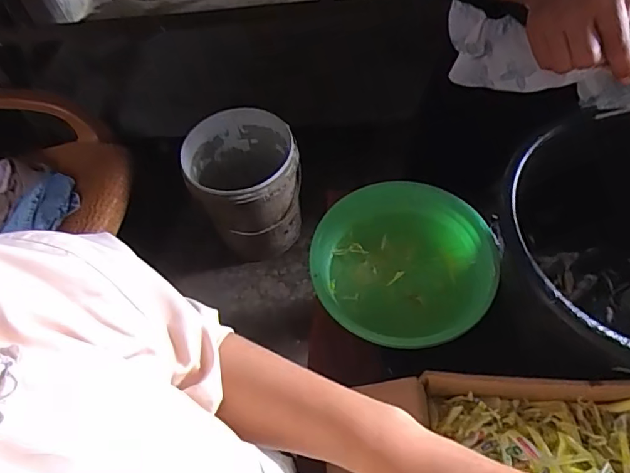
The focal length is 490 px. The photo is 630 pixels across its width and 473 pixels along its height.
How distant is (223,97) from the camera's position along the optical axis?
1.508m

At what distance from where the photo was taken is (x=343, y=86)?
1.455 meters

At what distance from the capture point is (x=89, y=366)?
24.9 centimetres

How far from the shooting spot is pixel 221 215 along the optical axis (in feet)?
4.238

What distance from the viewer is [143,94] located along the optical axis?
1.571 meters

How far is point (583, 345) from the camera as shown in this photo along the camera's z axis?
52.7 cm

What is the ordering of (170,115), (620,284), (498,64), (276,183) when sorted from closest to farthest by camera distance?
(620,284) → (498,64) → (276,183) → (170,115)

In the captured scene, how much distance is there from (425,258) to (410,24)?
0.814 meters

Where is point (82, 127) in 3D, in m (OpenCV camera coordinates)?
(-0.657, -0.307, 1.373)

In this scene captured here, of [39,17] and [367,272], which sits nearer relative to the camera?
[367,272]

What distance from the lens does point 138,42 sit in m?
1.312

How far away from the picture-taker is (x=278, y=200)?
4.199 feet

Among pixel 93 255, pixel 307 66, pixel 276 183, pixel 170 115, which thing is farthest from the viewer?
pixel 170 115

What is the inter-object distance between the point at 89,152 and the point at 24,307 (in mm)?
1307

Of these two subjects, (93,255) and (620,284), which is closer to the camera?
(93,255)

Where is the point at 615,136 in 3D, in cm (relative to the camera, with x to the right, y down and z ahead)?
(32.8, -10.9, 53.0)

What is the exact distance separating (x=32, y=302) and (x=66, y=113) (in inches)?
51.04

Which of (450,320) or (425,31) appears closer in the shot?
(450,320)

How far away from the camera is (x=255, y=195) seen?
1210 mm

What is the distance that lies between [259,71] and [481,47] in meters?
0.851

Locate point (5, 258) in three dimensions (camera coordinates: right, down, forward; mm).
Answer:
(-156, 11, 245)

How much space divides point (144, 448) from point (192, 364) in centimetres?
8.3

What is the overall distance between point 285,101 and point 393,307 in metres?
1.019
